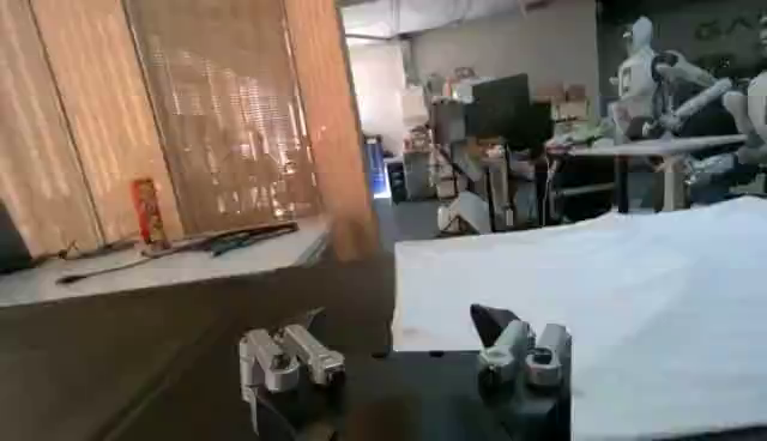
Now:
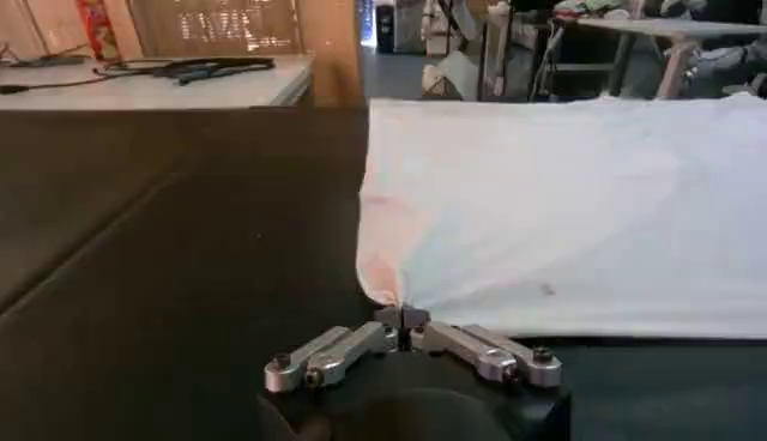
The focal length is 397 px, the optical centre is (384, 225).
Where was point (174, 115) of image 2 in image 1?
[209, 284]
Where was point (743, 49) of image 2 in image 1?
[733, 155]
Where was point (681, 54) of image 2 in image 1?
[674, 167]
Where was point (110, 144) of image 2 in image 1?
[151, 317]
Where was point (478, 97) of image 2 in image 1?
[492, 229]
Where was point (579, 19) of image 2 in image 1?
[569, 151]
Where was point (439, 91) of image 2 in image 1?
[454, 229]
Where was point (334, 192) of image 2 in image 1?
[358, 340]
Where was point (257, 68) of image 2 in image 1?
[283, 233]
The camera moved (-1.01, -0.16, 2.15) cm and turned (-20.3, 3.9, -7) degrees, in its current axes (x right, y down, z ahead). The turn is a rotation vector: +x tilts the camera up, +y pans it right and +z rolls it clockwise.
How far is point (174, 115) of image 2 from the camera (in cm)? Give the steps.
Match in image 1: (209, 284)
Lens distortion: small
Without the rotation = (209, 284) rotated by (20.3, -3.9, 7) degrees = (174, 117)
Shift in y = 117 - 115 = 2 px, too small to triangulate
Depth ≈ 61.1 cm
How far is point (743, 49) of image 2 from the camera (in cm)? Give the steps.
Match in image 1: (733, 155)
Lens distortion: small
Without the rotation = (733, 155) rotated by (20.3, -3.9, 7) degrees = (738, 50)
Shift in x = 738 - 743 = -5 px, too small to triangulate
Depth ≈ 180.8 cm
